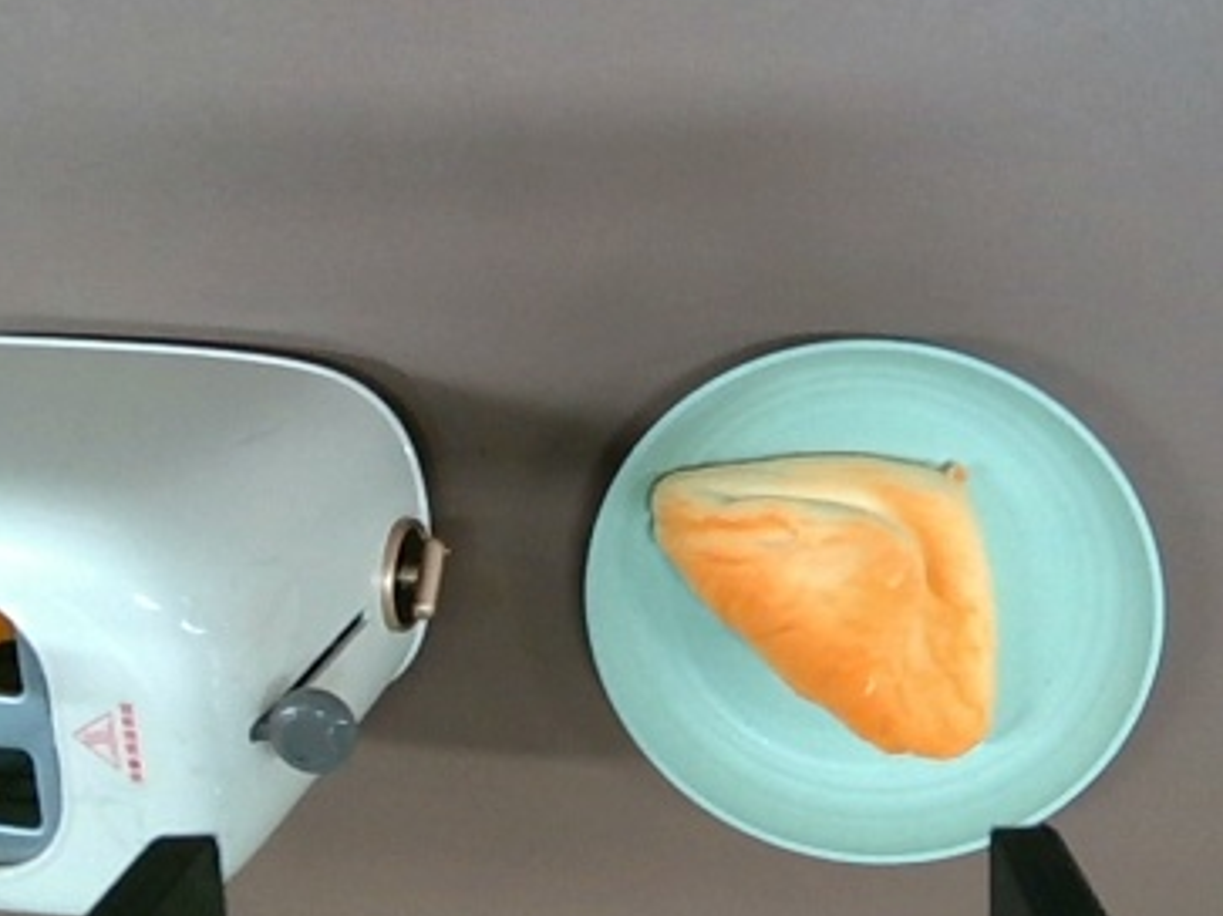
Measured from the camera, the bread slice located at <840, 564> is 42.5cm away.
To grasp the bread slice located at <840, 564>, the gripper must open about 9.5cm.
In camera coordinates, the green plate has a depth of 49.1cm.
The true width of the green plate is 20.0cm.
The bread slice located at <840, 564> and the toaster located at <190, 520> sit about 19.9cm from each other.
